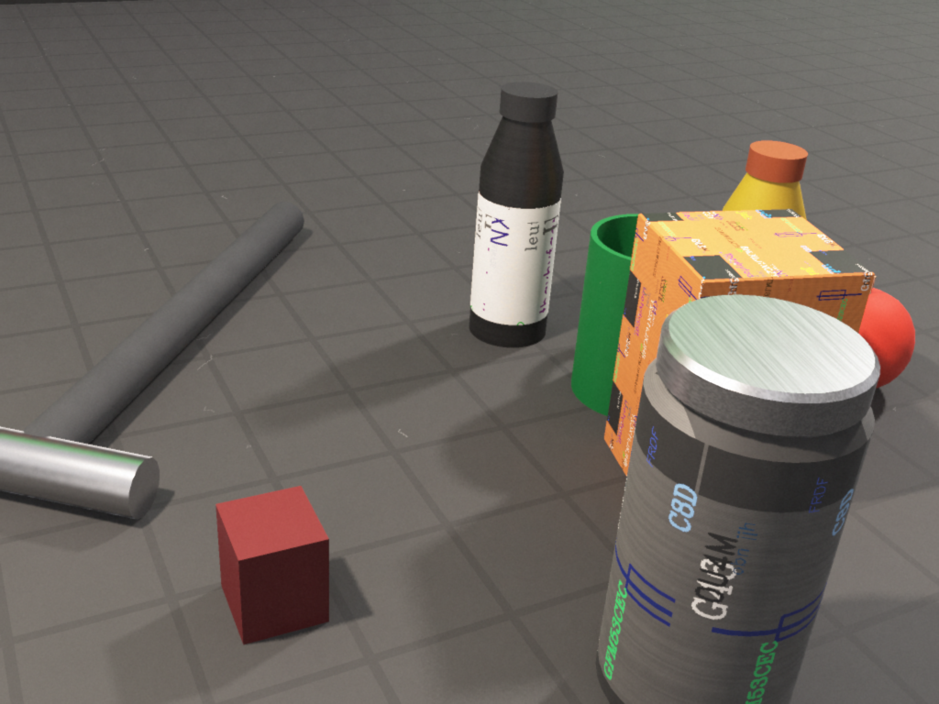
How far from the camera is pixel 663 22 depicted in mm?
1415

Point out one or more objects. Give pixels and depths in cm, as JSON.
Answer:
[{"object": "jar", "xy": [734, 501], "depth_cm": 30.4}]

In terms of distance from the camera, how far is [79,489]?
0.44m

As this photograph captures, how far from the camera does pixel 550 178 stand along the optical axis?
559mm

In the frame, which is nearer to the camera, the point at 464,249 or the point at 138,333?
the point at 138,333

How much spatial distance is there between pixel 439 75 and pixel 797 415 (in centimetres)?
88.2

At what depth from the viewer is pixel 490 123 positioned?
3.192ft

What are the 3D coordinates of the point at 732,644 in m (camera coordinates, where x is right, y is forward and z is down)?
(0.083, 0.330, 0.092)

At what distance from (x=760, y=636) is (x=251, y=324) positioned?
0.37 metres

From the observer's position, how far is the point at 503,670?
389 mm

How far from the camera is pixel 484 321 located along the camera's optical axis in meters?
0.60

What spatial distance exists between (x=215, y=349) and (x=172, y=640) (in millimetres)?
220

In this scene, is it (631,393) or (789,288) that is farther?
(631,393)

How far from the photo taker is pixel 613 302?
1.696 feet

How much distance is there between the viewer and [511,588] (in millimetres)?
428

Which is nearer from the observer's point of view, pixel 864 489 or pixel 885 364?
pixel 864 489

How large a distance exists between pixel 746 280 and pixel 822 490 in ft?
0.42

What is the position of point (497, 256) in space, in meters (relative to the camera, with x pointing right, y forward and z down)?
(0.015, 0.577, -0.053)
